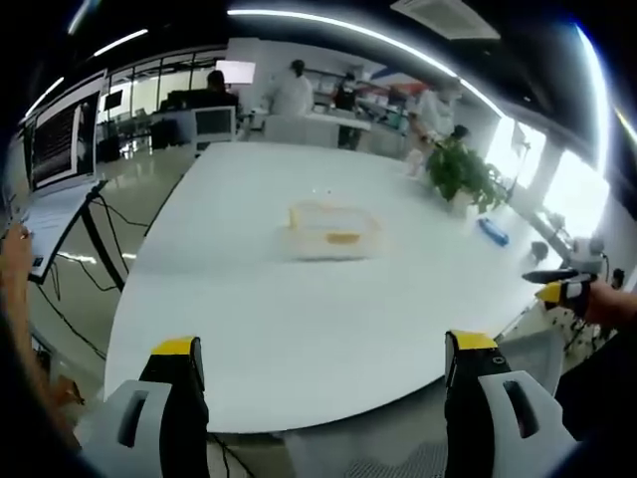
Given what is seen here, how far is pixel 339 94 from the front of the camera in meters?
3.189

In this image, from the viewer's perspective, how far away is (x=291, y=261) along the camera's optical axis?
1.312 feet

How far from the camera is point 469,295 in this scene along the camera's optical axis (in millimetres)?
407

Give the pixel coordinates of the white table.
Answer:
(298, 329)

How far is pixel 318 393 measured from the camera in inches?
8.61

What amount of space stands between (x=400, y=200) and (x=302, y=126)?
0.724 meters

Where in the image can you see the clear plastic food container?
(333, 229)

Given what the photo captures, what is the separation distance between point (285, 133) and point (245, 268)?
3.142ft

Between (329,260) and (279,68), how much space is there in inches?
176.27

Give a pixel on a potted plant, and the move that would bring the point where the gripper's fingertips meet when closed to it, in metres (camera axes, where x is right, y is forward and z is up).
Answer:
(463,174), offset (0.551, 0.551, 0.302)

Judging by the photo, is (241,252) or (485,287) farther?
(485,287)

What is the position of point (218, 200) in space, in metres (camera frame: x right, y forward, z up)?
(-0.290, 0.517, 0.103)

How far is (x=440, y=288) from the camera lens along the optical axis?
0.413 meters

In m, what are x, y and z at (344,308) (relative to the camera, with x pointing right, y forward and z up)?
(0.034, 0.338, -0.116)

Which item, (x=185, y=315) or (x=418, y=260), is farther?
(x=418, y=260)

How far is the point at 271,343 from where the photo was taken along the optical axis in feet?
0.870

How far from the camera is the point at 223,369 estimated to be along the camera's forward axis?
0.706 feet

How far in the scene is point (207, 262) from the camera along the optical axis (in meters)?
0.352

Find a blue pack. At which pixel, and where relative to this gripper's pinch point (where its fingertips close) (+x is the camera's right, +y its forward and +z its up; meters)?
(494, 232), offset (0.733, 0.566, 0.076)

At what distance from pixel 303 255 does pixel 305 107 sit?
2.255 meters

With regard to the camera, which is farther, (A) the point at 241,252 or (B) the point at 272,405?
(A) the point at 241,252
